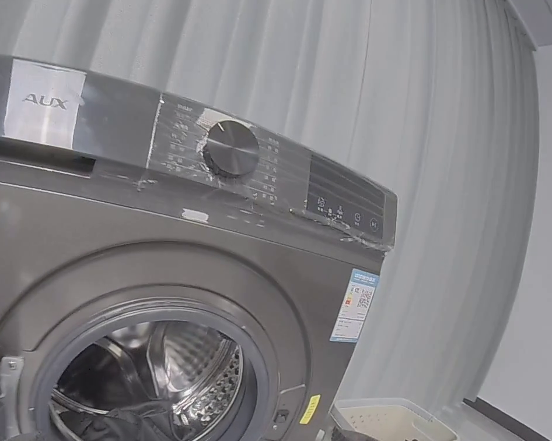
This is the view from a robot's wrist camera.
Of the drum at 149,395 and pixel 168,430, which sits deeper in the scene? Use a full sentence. Comparing pixel 168,430 and the drum at 149,395, the more distant object is the drum at 149,395.
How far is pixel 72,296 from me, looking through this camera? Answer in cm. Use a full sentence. Relative to the camera, pixel 72,296 sits at a depth of 25.1 cm.
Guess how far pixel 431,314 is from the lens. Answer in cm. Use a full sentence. From the lens, pixel 431,314 is about 138.0 cm away.
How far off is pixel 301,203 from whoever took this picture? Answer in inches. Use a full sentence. The depth of pixel 301,203 is 14.7 in.
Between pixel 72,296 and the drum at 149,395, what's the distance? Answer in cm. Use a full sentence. distance from pixel 72,296 to the drum at 149,395 is roughly 45.4 cm
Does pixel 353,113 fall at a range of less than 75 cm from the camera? No
